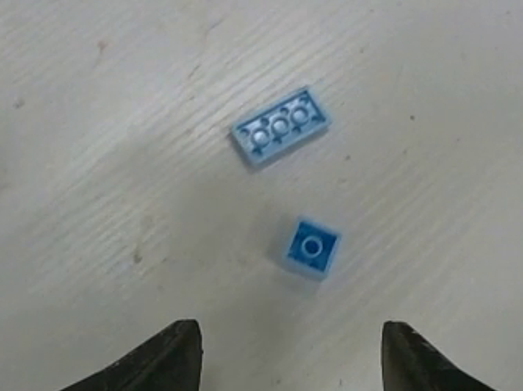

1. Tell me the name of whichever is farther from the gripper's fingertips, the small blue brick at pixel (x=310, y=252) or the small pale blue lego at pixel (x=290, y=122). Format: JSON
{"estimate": "small pale blue lego"}
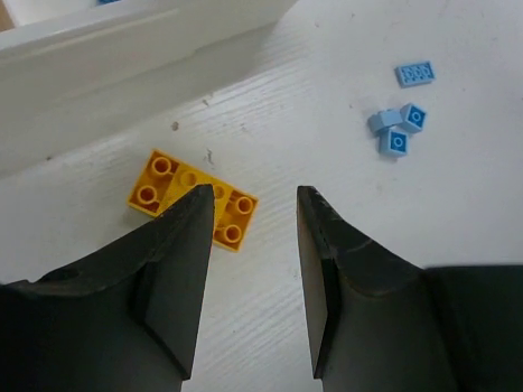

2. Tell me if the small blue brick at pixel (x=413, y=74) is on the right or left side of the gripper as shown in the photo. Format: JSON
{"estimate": "right"}
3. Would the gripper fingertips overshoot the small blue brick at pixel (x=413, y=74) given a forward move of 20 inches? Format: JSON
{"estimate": true}
